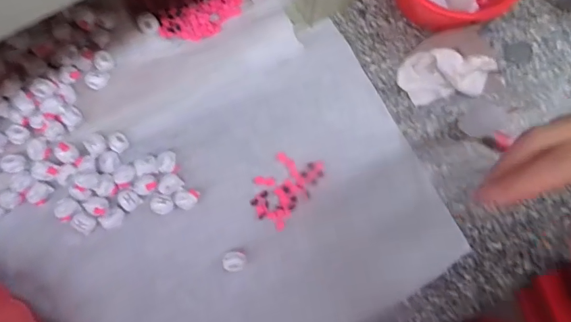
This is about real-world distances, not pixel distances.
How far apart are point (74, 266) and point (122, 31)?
273mm

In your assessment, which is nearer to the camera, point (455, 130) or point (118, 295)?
point (118, 295)

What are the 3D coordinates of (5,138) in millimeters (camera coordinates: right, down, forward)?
(-309, -25, 405)

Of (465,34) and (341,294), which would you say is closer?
(341,294)

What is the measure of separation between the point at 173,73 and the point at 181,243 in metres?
0.20

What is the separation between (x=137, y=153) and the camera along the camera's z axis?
0.43 meters

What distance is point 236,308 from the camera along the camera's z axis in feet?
1.40

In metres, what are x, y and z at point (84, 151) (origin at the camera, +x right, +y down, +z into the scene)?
(-0.227, -0.011, 0.419)

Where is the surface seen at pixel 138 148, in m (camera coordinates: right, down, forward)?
(-0.171, -0.015, 0.434)

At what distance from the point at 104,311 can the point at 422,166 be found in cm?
39.5

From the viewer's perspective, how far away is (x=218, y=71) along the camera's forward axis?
0.45 meters

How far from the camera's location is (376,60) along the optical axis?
0.48 metres

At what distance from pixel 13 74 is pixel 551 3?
2.165ft

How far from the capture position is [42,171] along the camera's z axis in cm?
40.9

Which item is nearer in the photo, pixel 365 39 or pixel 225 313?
pixel 225 313

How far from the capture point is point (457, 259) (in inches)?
17.56

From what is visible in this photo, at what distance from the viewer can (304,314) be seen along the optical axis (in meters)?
0.43

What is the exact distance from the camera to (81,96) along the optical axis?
0.42 m

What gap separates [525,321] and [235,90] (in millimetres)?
662

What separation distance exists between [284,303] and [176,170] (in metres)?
0.19

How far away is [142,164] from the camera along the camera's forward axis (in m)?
0.43
